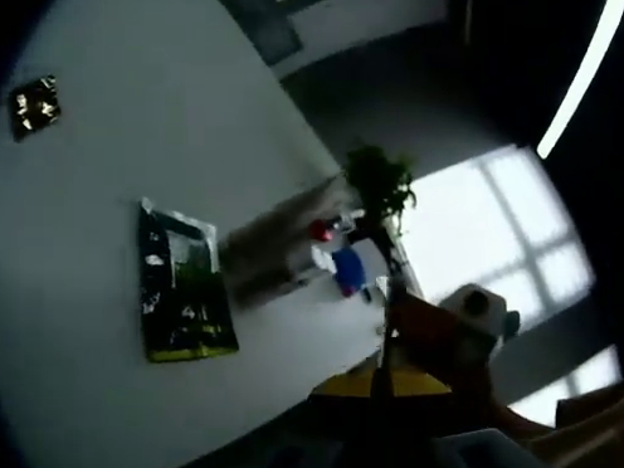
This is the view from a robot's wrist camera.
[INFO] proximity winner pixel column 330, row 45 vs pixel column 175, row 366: Pixel column 175, row 366.
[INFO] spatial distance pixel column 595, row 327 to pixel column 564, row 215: 3.8 ft.
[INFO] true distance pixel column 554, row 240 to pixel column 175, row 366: 9.0 ft.
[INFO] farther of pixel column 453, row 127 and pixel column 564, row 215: Pixel column 453, row 127.
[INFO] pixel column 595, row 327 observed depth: 4.1 ft.
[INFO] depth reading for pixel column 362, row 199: 3.4 ft.
